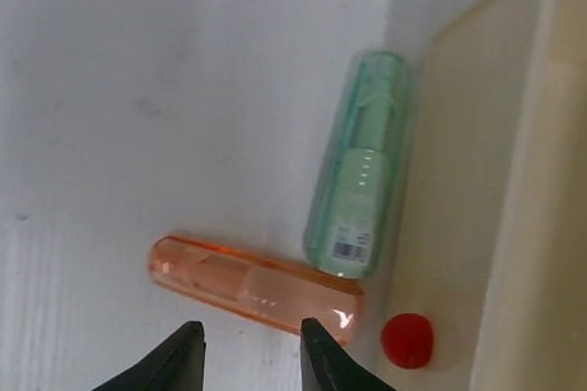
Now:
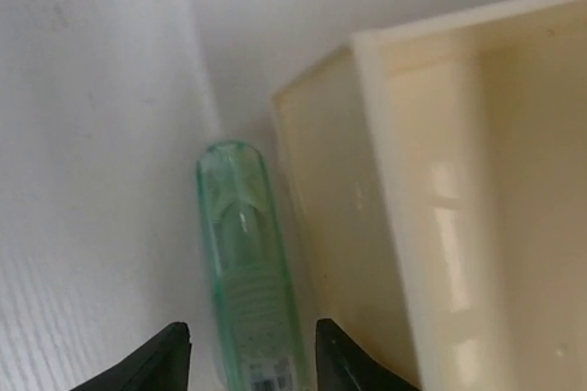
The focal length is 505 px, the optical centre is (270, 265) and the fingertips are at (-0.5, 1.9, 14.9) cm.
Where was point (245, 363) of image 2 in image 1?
[336, 224]
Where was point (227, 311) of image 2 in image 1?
[340, 178]
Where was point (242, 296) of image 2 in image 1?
[356, 170]
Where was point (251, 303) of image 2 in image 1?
[362, 177]
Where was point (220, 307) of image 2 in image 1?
[336, 172]
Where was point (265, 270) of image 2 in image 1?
[380, 158]
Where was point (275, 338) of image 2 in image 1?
[368, 214]
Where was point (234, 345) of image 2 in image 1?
[335, 208]
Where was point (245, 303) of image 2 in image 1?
[355, 177]
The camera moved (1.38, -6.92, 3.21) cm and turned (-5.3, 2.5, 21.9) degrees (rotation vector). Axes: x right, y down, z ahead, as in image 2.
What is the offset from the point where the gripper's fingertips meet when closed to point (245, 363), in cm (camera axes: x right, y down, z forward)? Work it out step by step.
Same point in image 1: (336, 224)
Lens distortion: small
With the camera's turn undone = (336, 224) rotated by (5.3, -2.5, -21.9) degrees = (286, 160)
Shift in y = 160 - 363 = -203 px
Pixels from centre = 160 - 265 = -105 px
Depth = (focal length × move down - pixels from centre × move ahead) / shift = (505 × (-6.92) - (-105) × 3.21) / (-203) = (-3494.6 - (-337.05)) / (-203) = -3157.55 / (-203) = 15.6 cm
Right of the camera = (x - centre x) × depth / focal length = (245 - 270) × 15.6 / 505 = -0.8 cm
Down from the camera = (y - centre y) × depth / focal length = (363 - 265) × 15.6 / 505 = 3.0 cm
From the fingertips = (right, down, depth) - fingertips = (-0.8, 3.0, 15.6) - (-0.5, 1.9, 14.9) = (-0.3, 1.1, 0.7) cm
Between the fingers? maybe
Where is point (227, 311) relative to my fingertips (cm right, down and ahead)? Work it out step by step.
Same point in image 1: (340, 178)
Lens distortion: small
With the camera's turn undone = (340, 178) rotated by (5.3, -2.5, -21.9) degrees = (272, 114)
Shift in y = 114 - 311 = -197 px
Pixels from centre = 114 - 265 = -151 px
Depth = (focal length × move down - pixels from centre × move ahead) / shift = (505 × (-6.92) - (-151) × 3.21) / (-197) = (-3494.6 - (-484.71)) / (-197) = -3009.89 / (-197) = 15.3 cm
Right of the camera = (x - centre x) × depth / focal length = (227 - 270) × 15.3 / 505 = -1.3 cm
Down from the camera = (y - centre y) × depth / focal length = (311 - 265) × 15.3 / 505 = 1.4 cm
From the fingertips = (right, down, depth) - fingertips = (-1.3, 1.4, 15.3) - (-0.5, 1.9, 14.9) = (-0.8, -0.5, 0.4) cm
Between the fingers? maybe
